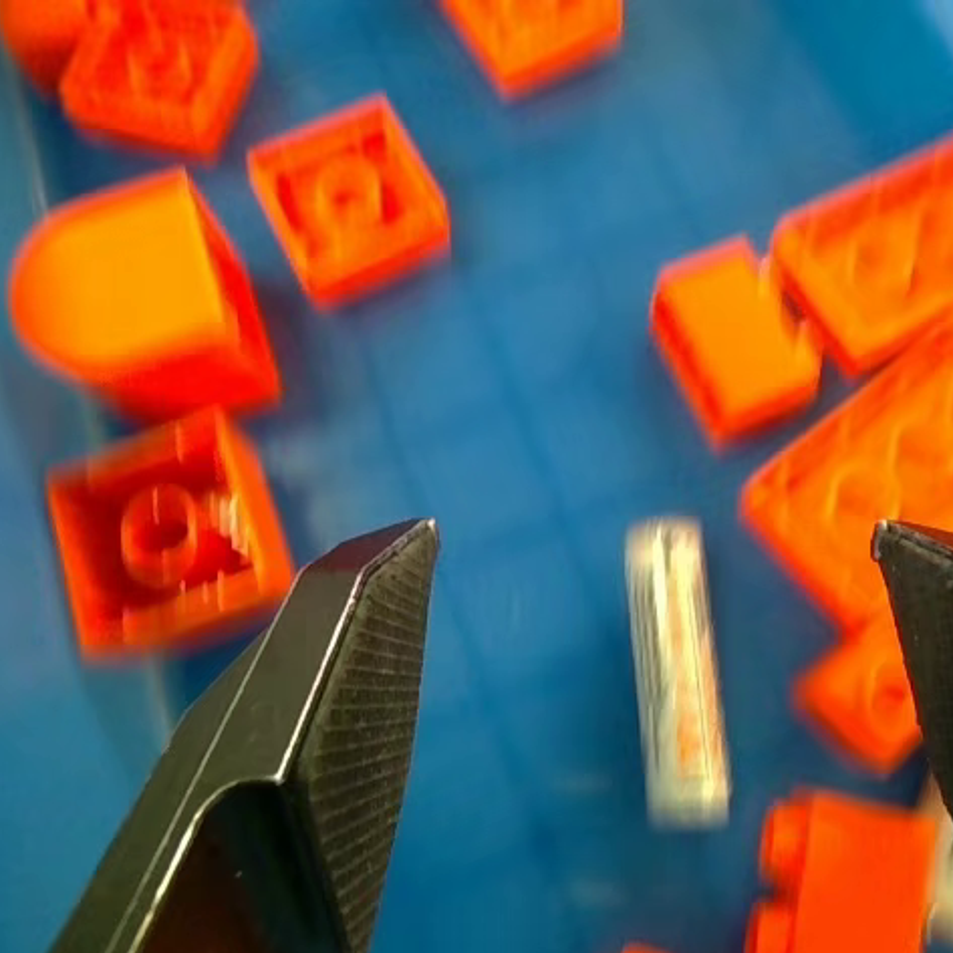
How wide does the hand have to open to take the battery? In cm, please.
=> 1.5
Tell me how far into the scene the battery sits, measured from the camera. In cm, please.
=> 13.6
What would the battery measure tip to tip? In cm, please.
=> 5.5
